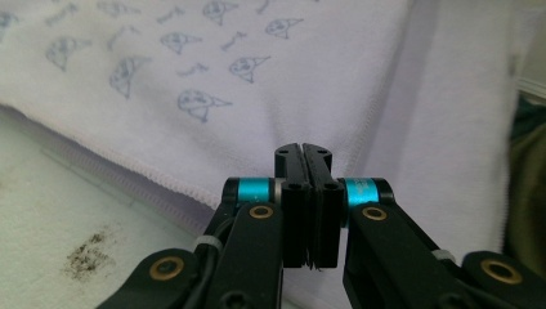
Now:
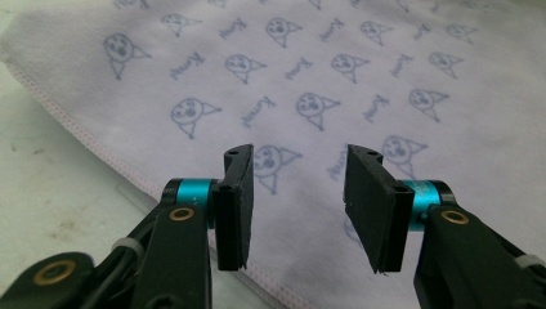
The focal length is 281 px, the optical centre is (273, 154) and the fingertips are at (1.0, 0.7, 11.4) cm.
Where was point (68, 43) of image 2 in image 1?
out of view
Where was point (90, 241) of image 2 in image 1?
[18, 195]
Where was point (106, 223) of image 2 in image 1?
[32, 180]
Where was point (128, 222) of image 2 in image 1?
[52, 177]
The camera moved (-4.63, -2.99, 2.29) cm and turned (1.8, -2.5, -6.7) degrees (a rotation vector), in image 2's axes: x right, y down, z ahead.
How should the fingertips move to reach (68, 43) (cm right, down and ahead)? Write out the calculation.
In image 1: out of view, so can't triangulate
Depth ≈ 17.7 cm
Right of the camera ≈ -13.1 cm
Down from the camera ≈ -7.1 cm
From the fingertips = (right, down, depth) - fingertips = (-13.1, -7.1, 17.7) - (1.0, 0.7, 11.4) = (-14.1, -7.8, 6.3) cm
Between the fingers? no
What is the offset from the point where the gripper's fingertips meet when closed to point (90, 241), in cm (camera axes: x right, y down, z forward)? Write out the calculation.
In image 1: (18, 195)
Lens distortion: small
Corrected for the turn = (18, 195) rotated by (-1.8, 2.5, 6.7) degrees = (35, 174)
Disparity in y = 174 - 241 = -67 px
Pixels from centre = 174 - 154 = 20 px
Depth = (focal length · move down - pixels from centre · move ahead) / disparity = (281 · (-2.99) - 20 · 2.29) / (-67) = (-840.19 - 45.8) / (-67) = -885.99 / (-67) = 13.2 cm
Right of the camera = (x - centre x) · depth / focal length = (90 - 273) · 13.2 / 281 = -8.6 cm
Down from the camera = (y - centre y) · depth / focal length = (241 - 154) · 13.2 / 281 = 4.1 cm
From the fingertips = (right, down, depth) - fingertips = (-8.6, 4.1, 13.2) - (1.0, 0.7, 11.4) = (-9.6, 3.4, 1.8) cm
Between the fingers? no
